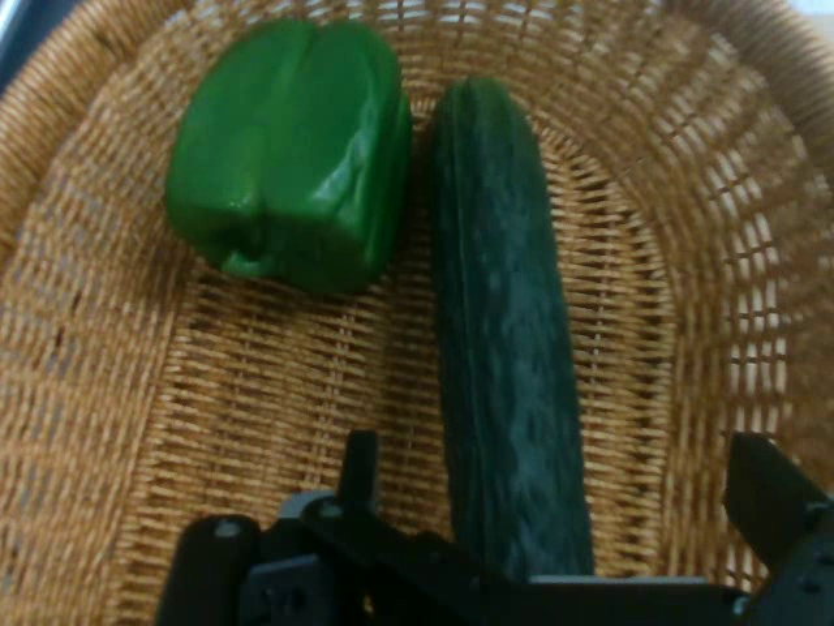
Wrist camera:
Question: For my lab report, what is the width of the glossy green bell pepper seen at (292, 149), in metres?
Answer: 0.07 m

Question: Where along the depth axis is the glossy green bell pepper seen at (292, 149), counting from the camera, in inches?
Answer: 9 in

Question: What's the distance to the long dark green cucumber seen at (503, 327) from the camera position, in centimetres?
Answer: 21 cm

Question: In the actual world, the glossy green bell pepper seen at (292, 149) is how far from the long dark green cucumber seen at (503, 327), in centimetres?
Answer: 8 cm

